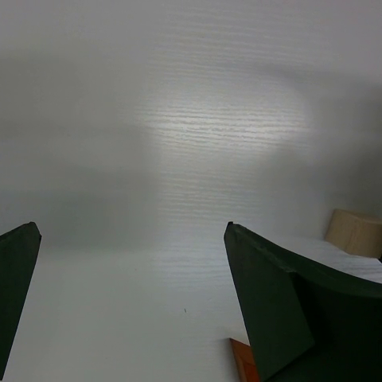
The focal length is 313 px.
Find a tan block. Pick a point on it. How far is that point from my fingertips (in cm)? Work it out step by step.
Where the fingertips would meet: pixel (130, 230), depth ≈ 14.9 cm
Tan block: pixel (361, 233), depth ≈ 23.9 cm
Forward = object depth - fingertip depth = 23.9 - 14.9 = 9.0 cm
Right of the fingertips ≈ 17.4 cm
Down from the fingertips ≈ 1.4 cm
Total distance = √(forward² + right² + down²) = √(9.0² + 17.4² + 1.4²) = 19.6 cm
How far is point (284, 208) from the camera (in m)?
0.258
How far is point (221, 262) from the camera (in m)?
0.264
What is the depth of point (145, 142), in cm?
23.2
